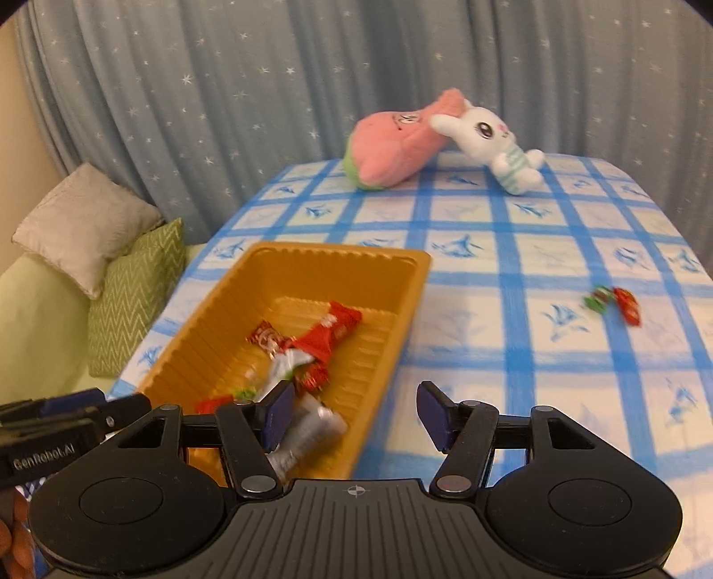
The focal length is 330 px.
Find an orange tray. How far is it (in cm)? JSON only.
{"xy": [283, 284], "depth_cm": 39.1}
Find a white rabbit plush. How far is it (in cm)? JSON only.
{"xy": [479, 131], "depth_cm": 41.7}
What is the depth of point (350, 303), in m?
0.367
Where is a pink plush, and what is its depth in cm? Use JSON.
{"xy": [390, 145], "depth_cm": 48.2}
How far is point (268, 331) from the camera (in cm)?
34.7
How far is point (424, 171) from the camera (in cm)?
60.2
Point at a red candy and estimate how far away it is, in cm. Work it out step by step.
Location: (340, 320)
Endpoints: (308, 353), (346, 307)
Size in pixels = √((346 − 308)² + (353 − 307)²) = 60 px
True size ≈ 6.1 cm
Depth = focal length × true size ÷ size in pixels = 330 × 6.1 ÷ 60 = 33.5 cm
